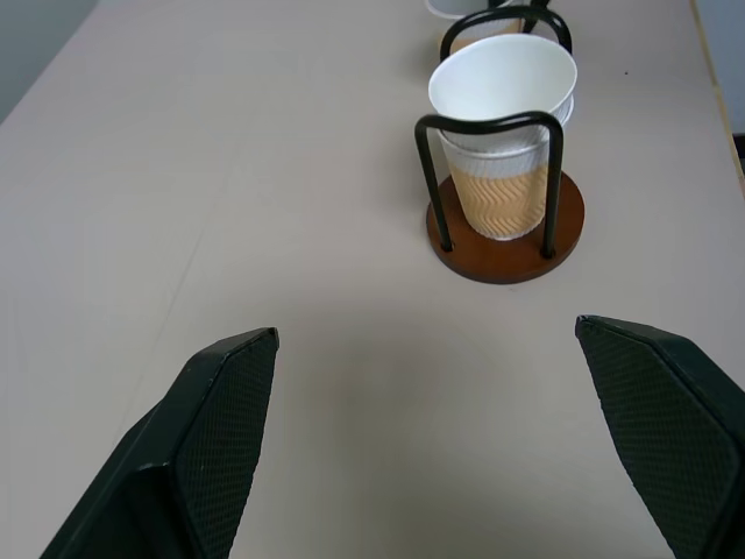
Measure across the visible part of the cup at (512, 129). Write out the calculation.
Real size ≈ 11.2 cm
Edges: (493, 38), (533, 228)
Apparent size = sqrt((533 - 493)^2 + (228 - 38)^2) = 194 px
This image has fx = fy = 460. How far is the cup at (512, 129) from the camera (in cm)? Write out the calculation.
Depth = focal length * real size / apparent size = 460 * 11.2 / 194 = 26.6 cm
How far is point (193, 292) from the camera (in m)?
0.352
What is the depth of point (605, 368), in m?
0.093
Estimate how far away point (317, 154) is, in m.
0.386
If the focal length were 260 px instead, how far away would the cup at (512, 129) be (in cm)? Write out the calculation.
Depth = focal length * real size / apparent size = 260 * 11.2 / 194 = 15.0 cm
